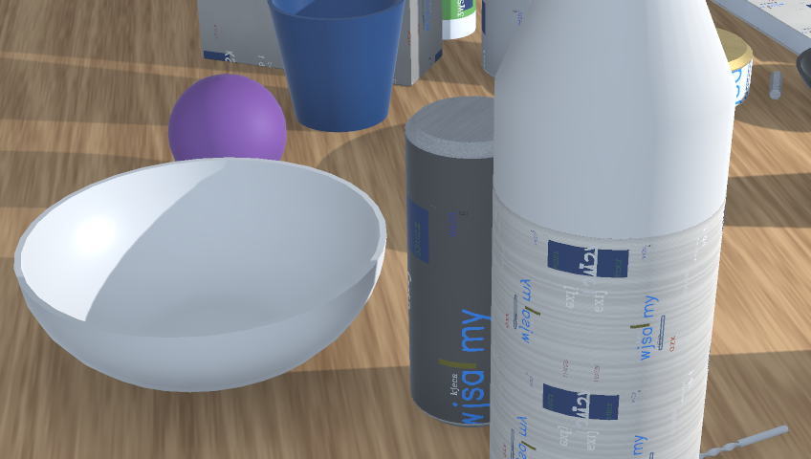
What's the distance to the cup located at 339,59 from the camera position in cm?
About 82.0 cm
Work out how far the can located at 450,257 is from the camera's viewpoint. I need it in cm.
About 54.0 cm
Give me the depth of the ball located at 227,120. I need it in cm.
About 74.1 cm
Does the spot at pixel 565,285 lie beyond 100 cm of the camera? (Y/N)
N
farther from camera: the spot at pixel 231,316 or the spot at pixel 695,86?
The spot at pixel 231,316
From the can located at 450,257, how far is the cup located at 339,59 in cm?
About 30.8 cm
